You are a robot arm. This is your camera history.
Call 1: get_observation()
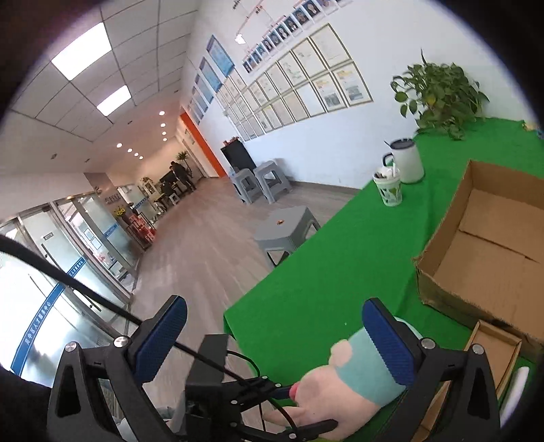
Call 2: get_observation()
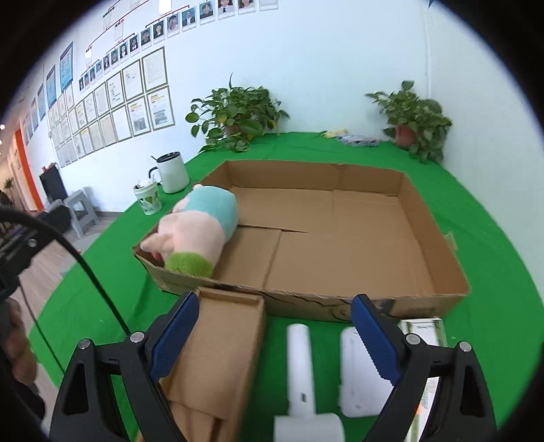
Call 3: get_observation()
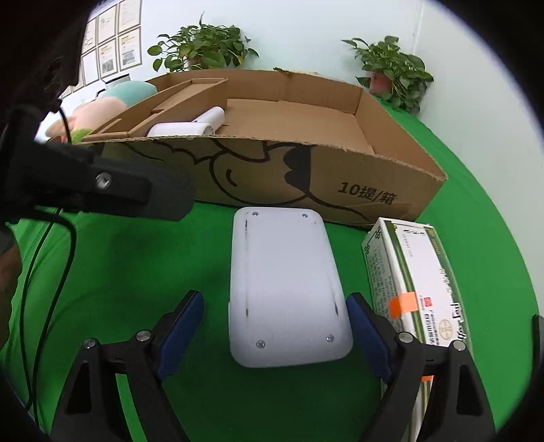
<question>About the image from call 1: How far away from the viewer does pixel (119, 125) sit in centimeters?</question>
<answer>304 cm</answer>
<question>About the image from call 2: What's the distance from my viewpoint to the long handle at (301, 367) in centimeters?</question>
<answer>17 cm</answer>
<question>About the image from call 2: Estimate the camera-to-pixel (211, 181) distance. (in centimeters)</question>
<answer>43 cm</answer>
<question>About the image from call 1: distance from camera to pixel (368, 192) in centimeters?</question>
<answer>56 cm</answer>
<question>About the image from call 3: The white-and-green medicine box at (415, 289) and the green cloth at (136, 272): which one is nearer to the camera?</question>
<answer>the white-and-green medicine box</answer>
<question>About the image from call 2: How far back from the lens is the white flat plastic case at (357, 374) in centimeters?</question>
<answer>16 cm</answer>
